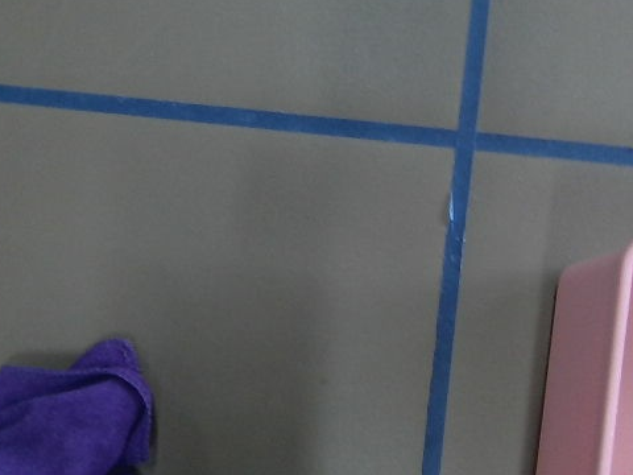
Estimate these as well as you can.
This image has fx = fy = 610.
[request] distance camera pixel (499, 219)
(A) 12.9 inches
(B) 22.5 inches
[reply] (A)
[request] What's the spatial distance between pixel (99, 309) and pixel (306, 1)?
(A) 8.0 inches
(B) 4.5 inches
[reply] (A)
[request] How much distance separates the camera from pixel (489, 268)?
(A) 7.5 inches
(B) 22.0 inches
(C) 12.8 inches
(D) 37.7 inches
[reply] (C)
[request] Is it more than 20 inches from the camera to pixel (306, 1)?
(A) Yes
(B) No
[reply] (B)
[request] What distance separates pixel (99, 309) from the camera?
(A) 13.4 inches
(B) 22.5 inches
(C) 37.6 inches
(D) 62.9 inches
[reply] (A)
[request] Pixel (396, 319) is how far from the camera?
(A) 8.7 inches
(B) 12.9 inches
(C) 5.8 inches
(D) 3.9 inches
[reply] (B)
